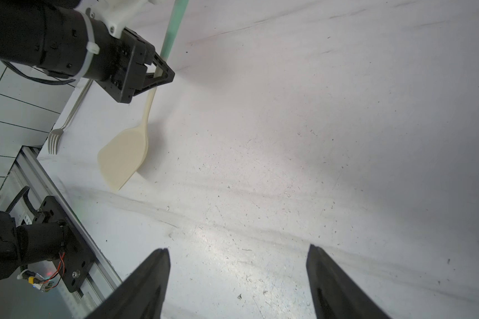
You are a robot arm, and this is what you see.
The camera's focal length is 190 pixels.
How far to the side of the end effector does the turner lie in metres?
Looks like 0.193 m to the left.

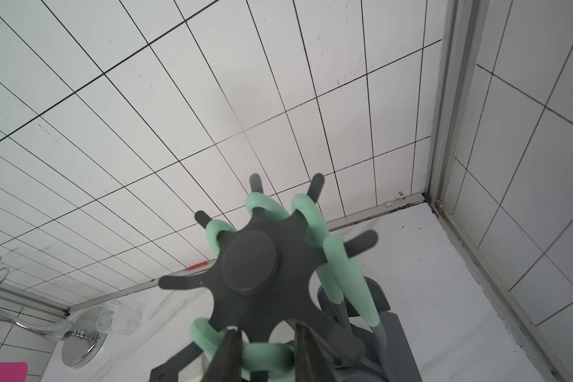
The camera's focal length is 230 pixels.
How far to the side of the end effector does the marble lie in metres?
Looks like 0.305 m to the right.

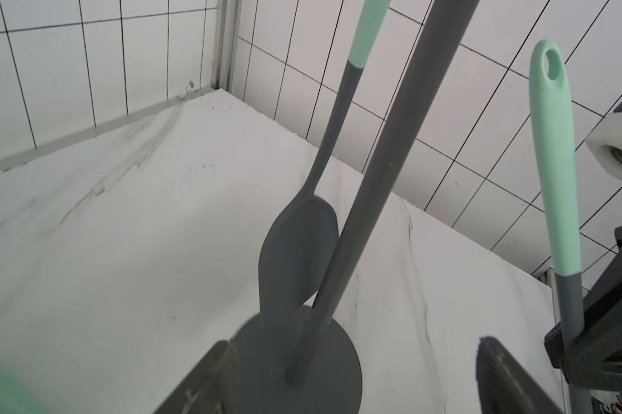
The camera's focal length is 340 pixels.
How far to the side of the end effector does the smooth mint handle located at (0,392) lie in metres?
Looks like 0.263 m to the left.

